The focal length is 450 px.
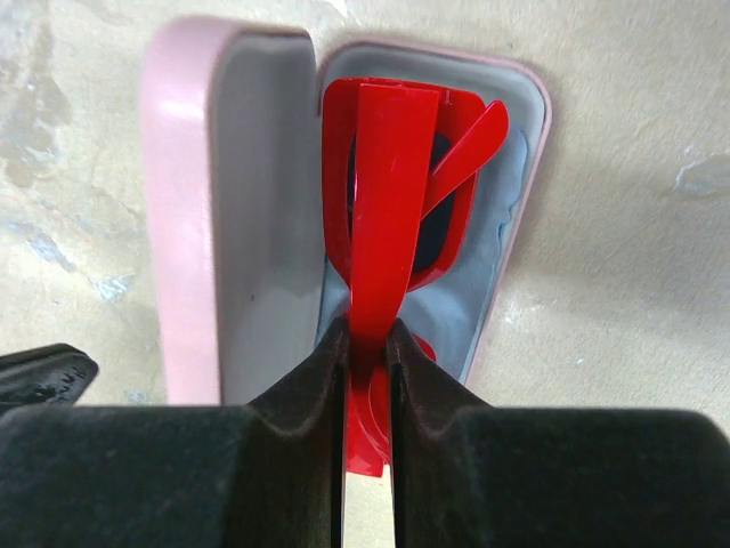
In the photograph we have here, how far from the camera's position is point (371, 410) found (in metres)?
0.14

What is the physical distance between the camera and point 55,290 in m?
0.23

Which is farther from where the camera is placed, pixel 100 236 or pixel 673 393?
pixel 100 236

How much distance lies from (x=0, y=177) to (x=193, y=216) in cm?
18.5

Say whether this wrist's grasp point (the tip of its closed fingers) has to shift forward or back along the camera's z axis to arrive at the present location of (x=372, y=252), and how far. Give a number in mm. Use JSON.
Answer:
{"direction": "back", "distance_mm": 35}

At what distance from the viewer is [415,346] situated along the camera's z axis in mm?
115

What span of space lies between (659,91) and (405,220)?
8.4 centimetres

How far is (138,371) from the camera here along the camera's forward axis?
0.773 feet

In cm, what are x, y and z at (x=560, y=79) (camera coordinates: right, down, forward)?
(5.5, -5.9, 13.0)

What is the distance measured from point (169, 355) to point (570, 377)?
142 mm

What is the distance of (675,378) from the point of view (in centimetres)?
16.0

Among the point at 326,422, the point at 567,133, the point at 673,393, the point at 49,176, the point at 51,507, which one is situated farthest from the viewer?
the point at 49,176

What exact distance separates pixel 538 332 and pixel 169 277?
130 mm

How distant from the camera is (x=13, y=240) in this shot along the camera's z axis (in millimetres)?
217

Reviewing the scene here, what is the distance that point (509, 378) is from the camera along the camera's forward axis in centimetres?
17.8

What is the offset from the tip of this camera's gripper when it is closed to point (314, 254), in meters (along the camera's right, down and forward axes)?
(-0.019, -0.025, 0.006)

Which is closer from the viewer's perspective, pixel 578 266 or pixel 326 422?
pixel 326 422

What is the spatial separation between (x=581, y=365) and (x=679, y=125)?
88 millimetres

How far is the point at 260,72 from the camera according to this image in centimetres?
8.8

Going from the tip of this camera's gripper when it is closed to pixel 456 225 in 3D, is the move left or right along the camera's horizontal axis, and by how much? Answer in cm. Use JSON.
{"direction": "right", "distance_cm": 2.5}

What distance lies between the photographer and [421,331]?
0.570 ft

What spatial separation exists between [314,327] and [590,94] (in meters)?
0.12

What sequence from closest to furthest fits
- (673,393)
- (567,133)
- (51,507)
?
(51,507), (567,133), (673,393)

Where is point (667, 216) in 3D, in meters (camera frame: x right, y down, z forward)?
(0.092, -0.020, 0.138)

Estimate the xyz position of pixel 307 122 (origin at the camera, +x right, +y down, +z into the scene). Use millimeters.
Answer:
(-18, -44, 126)

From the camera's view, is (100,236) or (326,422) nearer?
(326,422)

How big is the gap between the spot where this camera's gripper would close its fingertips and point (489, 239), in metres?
0.05
